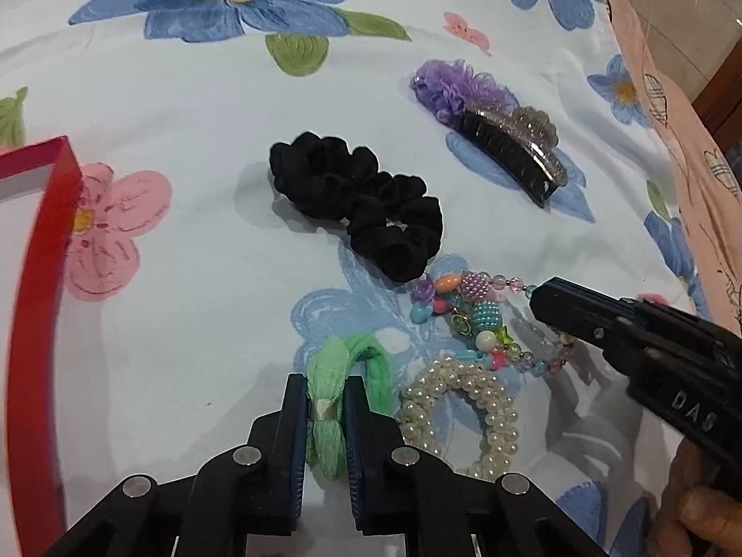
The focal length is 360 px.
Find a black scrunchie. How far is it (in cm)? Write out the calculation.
Pixel: (357, 201)
Edges: (291, 143), (437, 253)
Apparent size = √((437 − 291)² + (253 − 143)²) = 183 px
True size ≈ 8.6 cm
Depth = focal length × true size / apparent size = 360 × 8.6 / 183 = 16.9 cm
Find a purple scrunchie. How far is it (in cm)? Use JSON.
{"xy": [451, 84], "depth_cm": 23.2}
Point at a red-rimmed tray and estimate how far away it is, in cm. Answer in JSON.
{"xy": [42, 284], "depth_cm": 10.9}
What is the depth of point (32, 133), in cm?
15.0
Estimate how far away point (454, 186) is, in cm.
20.1
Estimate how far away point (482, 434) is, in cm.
13.8
